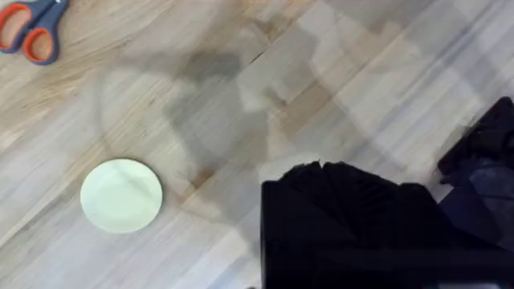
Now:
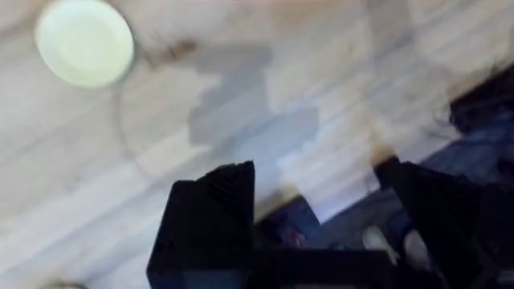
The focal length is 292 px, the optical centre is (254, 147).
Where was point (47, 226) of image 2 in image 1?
out of view
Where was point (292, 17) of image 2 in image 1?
[289, 131]
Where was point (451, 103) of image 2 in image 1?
[438, 164]
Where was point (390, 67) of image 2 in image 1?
[380, 149]
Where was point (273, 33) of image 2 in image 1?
[276, 148]
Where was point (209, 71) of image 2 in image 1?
[229, 193]
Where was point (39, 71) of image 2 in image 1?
[88, 230]
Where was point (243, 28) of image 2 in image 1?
[251, 151]
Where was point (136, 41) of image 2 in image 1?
[164, 185]
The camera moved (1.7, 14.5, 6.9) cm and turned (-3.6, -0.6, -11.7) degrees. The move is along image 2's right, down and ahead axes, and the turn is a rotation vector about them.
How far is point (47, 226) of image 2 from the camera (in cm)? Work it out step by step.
Same point in image 1: out of view, so can't triangulate
Depth by eye ≈ 42.9 cm
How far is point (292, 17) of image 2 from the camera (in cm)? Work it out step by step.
Same point in image 1: (289, 131)
Lens distortion: small
Without the rotation = (289, 131) rotated by (3.6, 0.6, 11.7) degrees = (297, 120)
Shift in y = 120 - 17 = 103 px
Pixels from centre = 120 - 147 = -27 px
Depth = (focal length · move down - pixels from centre · move ahead) / shift = (292 · 14.5 - (-27) · 6.9) / 103 = (4234 - (-186.3)) / 103 = 4420.3 / 103 = 42.9 cm
